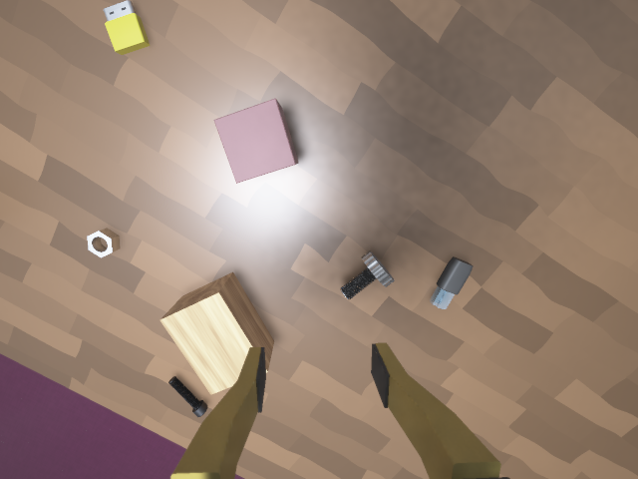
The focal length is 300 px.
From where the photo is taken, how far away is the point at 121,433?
1258mm

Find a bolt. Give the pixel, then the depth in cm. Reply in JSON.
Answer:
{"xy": [367, 276], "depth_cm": 22.7}

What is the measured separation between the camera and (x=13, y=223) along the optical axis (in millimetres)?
227

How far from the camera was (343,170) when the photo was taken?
22.3 centimetres

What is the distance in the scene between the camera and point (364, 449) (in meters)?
0.29

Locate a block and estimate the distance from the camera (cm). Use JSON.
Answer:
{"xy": [217, 331], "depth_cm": 21.4}

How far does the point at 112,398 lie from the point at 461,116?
15.18 inches

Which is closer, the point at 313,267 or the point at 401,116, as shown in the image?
the point at 401,116

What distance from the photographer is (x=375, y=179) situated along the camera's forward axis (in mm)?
225

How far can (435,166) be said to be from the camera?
0.733ft

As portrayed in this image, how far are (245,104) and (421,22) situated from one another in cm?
12.6

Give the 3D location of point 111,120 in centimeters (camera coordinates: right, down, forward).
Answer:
(-15.3, -8.7, 20.9)

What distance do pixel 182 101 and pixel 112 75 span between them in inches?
2.04

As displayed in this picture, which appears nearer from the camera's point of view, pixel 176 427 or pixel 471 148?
pixel 471 148

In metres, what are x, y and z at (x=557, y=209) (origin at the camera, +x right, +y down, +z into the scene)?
(0.174, -0.022, 0.234)

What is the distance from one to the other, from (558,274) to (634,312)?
0.236 ft

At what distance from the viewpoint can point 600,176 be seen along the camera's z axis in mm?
228

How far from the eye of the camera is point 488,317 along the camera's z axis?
258mm

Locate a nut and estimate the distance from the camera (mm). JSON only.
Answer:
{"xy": [98, 244], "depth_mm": 230}

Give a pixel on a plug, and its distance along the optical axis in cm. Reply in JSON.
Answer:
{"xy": [451, 282], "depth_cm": 23.6}
